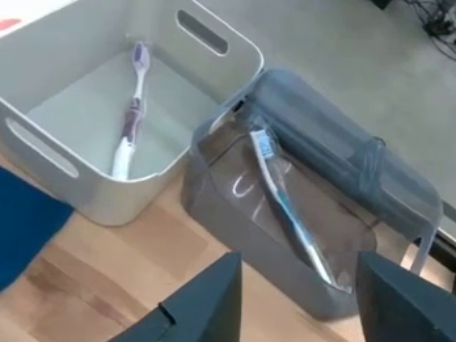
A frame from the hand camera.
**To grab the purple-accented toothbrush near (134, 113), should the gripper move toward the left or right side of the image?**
left

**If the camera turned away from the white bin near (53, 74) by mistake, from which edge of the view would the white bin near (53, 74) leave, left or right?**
left

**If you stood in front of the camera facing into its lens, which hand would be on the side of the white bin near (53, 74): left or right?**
right

